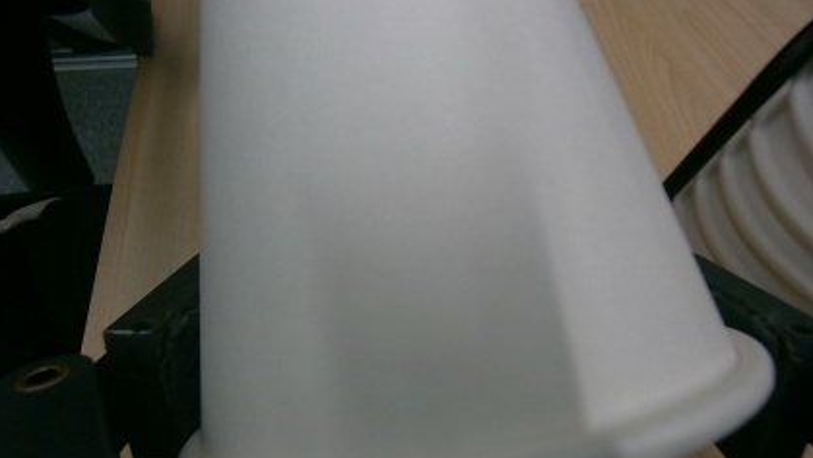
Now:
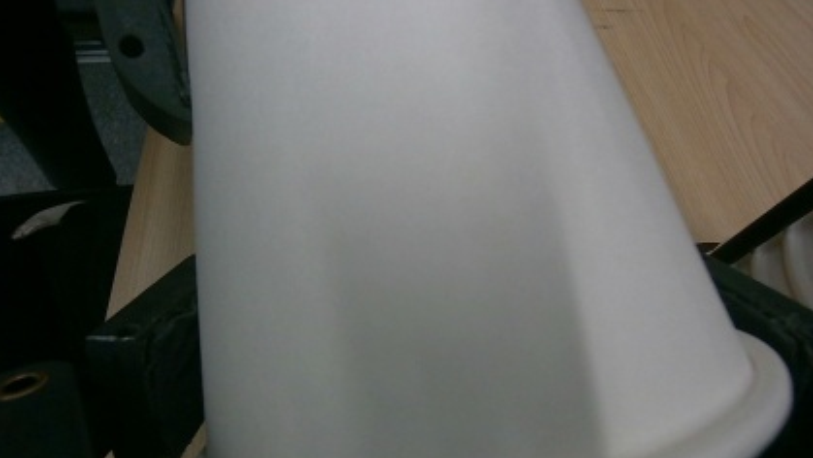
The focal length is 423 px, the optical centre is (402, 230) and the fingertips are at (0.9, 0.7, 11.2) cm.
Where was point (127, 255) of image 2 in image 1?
[107, 252]
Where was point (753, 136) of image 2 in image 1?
[692, 116]
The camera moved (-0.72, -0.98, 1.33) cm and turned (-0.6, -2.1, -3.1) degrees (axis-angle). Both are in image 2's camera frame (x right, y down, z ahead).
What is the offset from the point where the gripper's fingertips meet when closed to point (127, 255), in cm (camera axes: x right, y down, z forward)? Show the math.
In image 1: (107, 252)
Lens distortion: small
Corrected for the turn = (107, 252) rotated by (0.6, 2.1, 3.1) degrees = (129, 232)
Parallax in y = 232 - 255 = -23 px
Pixels from centre = 232 - 230 = 2 px
Depth = (focal length × move down - pixels from centre × move ahead) / parallax = (423 × (-0.98) - 2 × 1.33) / (-23) = (-414.54 - 2.66) / (-23) = -417.2 / (-23) = 18.1 cm
Right of the camera ≈ -11.9 cm
Down from the camera ≈ 1.1 cm
Offset = (right, down, depth) - fingertips = (-11.9, 1.1, 18.1) - (0.9, 0.7, 11.2) = (-12.8, 0.4, 6.9) cm
Between the fingers? no
